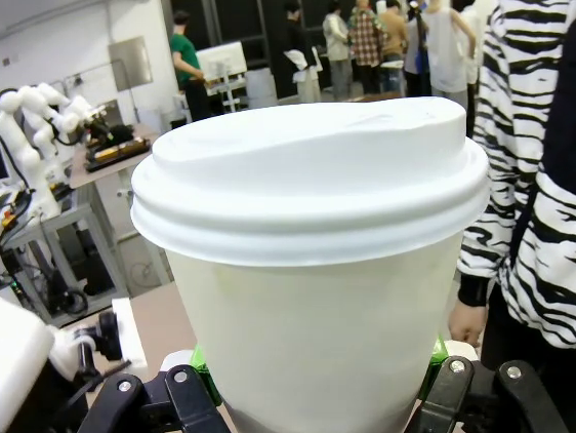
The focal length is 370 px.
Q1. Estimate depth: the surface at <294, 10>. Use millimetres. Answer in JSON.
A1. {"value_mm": 4116}

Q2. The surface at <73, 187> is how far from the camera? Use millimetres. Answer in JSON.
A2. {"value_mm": 1717}

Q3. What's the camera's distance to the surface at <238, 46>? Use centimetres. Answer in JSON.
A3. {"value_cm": 477.4}

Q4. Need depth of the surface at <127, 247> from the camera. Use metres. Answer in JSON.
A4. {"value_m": 2.837}

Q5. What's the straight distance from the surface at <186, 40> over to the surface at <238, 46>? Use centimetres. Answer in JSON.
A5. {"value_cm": 118.5}

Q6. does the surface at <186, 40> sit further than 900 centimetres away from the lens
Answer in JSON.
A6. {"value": false}

